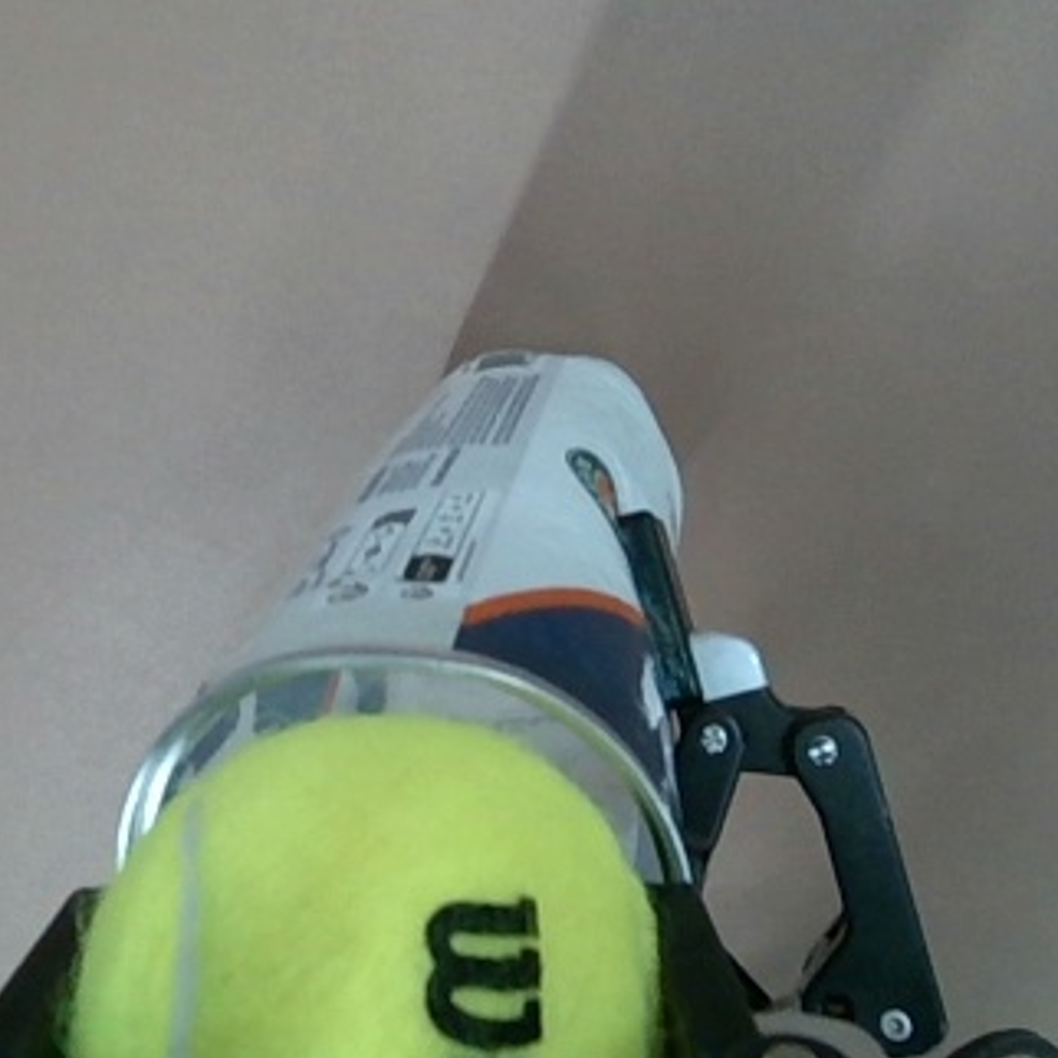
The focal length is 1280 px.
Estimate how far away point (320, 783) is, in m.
0.132
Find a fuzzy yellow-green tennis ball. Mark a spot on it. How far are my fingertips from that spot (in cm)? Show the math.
Where the fingertips would meet: pixel (384, 934), depth ≈ 16.4 cm
Fuzzy yellow-green tennis ball: pixel (369, 984), depth ≈ 11.9 cm
Ahead = object depth - fingertip depth = 11.9 - 16.4 = -4.5 cm
Right of the fingertips ≈ 0.2 cm
Down from the fingertips ≈ -1.2 cm
Distance = √(ahead² + right² + down²) = √((-4.5)² + 0.2² + (-1.2)²) = 4.7 cm
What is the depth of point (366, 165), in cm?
33.2
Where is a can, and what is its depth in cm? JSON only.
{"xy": [471, 596], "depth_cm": 17.6}
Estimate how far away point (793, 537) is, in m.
0.360
